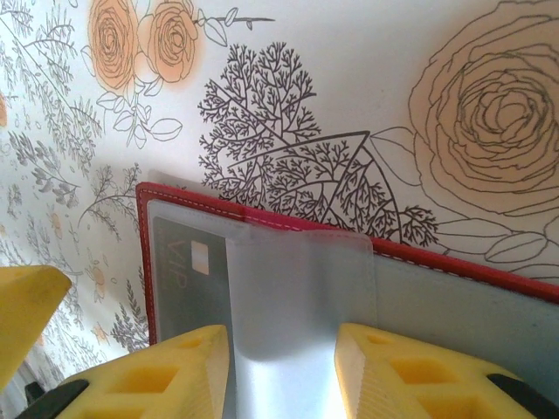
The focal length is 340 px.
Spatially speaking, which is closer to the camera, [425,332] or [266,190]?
[425,332]

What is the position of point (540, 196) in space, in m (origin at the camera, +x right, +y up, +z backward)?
(0.048, 0.002, -0.063)

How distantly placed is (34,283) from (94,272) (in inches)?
1.95

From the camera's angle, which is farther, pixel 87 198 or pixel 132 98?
pixel 87 198

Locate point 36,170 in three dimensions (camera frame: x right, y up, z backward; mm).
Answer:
(-167, 26, -229)

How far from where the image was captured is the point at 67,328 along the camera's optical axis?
0.257 metres

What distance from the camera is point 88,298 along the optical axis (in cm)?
21.7

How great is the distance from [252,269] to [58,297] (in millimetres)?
122

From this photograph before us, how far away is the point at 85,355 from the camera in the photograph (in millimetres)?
245

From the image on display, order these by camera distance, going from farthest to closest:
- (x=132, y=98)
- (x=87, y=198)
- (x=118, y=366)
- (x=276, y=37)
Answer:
(x=87, y=198) → (x=132, y=98) → (x=276, y=37) → (x=118, y=366)

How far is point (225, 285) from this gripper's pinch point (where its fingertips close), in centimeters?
2.8

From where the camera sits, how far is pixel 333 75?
0.274 ft

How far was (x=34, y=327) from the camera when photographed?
0.517 ft

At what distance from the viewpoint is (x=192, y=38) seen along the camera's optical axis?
0.111 meters

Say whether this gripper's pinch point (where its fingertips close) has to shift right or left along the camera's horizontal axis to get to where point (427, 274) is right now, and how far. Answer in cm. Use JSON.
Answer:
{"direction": "right", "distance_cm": 3.1}

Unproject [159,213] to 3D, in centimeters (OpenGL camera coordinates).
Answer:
(-4.6, -0.2, -12.7)

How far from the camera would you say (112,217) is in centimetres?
17.3

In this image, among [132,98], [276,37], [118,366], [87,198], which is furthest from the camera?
[87,198]

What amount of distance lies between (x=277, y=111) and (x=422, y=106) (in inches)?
1.56

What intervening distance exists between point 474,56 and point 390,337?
62 millimetres

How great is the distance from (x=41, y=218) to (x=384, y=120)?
0.257 meters

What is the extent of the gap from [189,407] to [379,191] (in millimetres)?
60

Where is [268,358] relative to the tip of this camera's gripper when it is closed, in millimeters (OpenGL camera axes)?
(-5, -7, -4)

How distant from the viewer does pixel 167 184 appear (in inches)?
5.37

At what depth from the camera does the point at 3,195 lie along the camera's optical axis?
29.1 cm

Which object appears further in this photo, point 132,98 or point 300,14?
point 132,98

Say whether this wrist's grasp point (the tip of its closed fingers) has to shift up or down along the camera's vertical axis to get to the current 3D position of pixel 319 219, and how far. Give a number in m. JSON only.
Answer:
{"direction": "up", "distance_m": 0.033}
